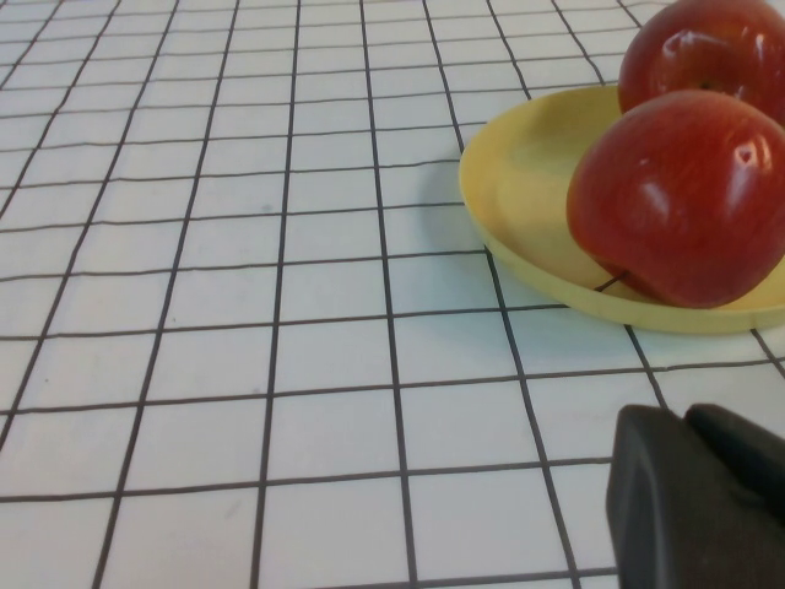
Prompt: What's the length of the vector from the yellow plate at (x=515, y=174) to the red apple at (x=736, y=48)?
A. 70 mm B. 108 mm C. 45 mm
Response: B

